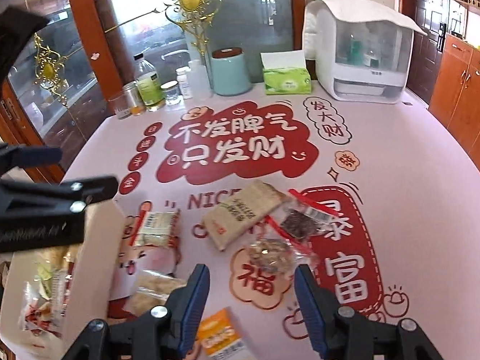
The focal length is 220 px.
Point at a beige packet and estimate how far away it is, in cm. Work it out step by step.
Location: (241, 216)
Endpoints: (208, 235), (274, 187)
Size in the image = sqrt((274 - 208)^2 + (235 - 187)^2) = 82 px
Actual size ≈ 12.2 cm
Depth = focal length * actual size / size in the image = 220 * 12.2 / 82 = 32.7 cm
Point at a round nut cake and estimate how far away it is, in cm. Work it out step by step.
Location: (269, 256)
Endpoints: (249, 256), (294, 256)
Size in the image = 294 - 249 = 45 px
Actual size ≈ 5.9 cm
Depth = focal length * actual size / size in the image = 220 * 5.9 / 45 = 28.8 cm
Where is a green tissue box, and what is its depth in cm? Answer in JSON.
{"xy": [287, 81], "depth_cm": 51.4}
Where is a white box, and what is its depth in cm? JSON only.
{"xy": [105, 241], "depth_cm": 27.4}
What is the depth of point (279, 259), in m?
0.281
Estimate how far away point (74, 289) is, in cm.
19.1
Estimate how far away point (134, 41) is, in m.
0.477
